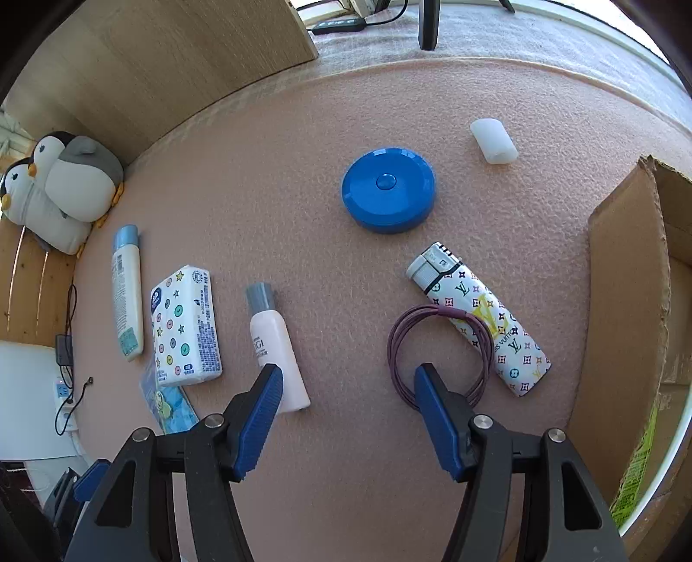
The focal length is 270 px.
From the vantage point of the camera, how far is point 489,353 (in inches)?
4.06

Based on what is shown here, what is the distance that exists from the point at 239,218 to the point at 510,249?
0.17m

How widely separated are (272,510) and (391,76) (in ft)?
1.09

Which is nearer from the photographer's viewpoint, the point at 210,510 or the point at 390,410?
the point at 210,510

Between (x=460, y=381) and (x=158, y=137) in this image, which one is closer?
(x=460, y=381)

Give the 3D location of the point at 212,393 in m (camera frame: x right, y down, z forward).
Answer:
(-0.095, 0.066, 0.163)

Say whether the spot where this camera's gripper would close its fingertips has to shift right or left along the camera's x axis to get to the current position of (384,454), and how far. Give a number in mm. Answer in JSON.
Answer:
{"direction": "right", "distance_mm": 18}

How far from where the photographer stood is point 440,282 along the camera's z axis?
0.12 m

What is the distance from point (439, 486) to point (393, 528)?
0.04 meters

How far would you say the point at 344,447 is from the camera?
12.9cm

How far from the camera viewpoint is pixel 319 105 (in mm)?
170

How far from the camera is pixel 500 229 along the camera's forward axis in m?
0.12

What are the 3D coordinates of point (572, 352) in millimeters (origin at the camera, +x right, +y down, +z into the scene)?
(113, 26, 96)

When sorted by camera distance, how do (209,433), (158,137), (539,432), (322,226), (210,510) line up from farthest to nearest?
(158,137)
(322,226)
(539,432)
(209,433)
(210,510)

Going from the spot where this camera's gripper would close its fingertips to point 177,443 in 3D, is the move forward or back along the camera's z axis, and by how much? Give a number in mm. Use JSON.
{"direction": "back", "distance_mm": 65}

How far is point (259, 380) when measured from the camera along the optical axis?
102 mm

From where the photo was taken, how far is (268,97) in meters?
0.20

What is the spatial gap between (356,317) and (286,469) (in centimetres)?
10.4

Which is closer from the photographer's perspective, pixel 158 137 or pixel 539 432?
pixel 539 432

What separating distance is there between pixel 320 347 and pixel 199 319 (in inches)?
3.23

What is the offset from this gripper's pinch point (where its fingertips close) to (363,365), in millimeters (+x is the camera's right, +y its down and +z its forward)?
(7, -4, 3)

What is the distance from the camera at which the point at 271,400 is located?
0.10 m

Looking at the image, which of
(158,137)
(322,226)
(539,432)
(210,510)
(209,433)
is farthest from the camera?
(158,137)

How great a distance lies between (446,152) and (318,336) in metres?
0.13

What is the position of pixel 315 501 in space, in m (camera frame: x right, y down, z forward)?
(-0.020, 0.123, 0.128)

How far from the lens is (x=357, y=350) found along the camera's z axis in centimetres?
13.4

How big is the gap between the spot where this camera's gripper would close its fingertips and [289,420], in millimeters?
50
